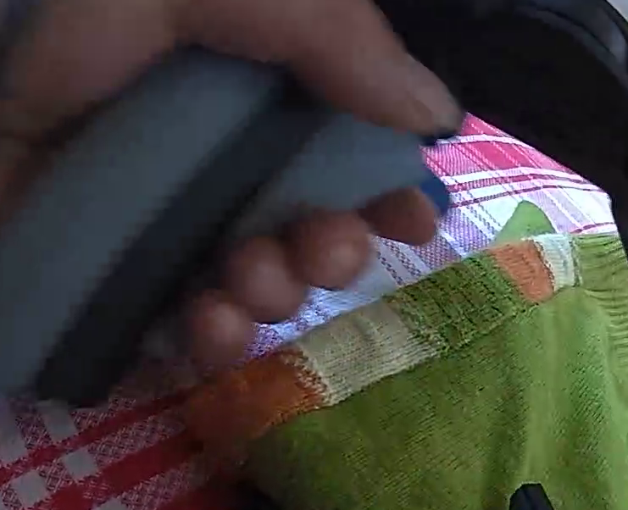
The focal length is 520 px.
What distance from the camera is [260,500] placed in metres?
0.100

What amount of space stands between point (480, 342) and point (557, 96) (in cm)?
7.6

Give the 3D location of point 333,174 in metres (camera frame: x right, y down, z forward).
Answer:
(0.004, -0.016, 0.105)

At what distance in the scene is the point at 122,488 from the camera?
95 mm

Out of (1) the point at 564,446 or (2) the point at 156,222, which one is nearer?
(2) the point at 156,222

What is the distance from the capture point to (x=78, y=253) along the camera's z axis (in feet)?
0.255

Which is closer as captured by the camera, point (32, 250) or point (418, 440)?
point (32, 250)

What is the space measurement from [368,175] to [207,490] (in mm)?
76

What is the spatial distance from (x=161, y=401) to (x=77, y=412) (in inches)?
0.81

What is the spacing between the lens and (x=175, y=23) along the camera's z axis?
78 mm

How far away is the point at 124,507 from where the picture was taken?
92 mm

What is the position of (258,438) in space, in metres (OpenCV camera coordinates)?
(-0.012, 0.038, 0.103)

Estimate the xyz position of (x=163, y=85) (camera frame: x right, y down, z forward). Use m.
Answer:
(-0.026, -0.029, 0.083)

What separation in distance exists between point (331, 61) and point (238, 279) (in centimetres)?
4.3

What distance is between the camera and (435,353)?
0.444 ft

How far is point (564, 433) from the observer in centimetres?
13.9

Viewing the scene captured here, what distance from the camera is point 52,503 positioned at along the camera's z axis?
86 mm

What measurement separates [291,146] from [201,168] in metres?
0.018

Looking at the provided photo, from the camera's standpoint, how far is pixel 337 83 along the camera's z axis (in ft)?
0.288

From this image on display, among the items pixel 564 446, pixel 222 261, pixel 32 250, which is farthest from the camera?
pixel 564 446

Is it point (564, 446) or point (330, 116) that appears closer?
point (330, 116)

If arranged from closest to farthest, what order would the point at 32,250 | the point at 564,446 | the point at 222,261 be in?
the point at 32,250
the point at 222,261
the point at 564,446
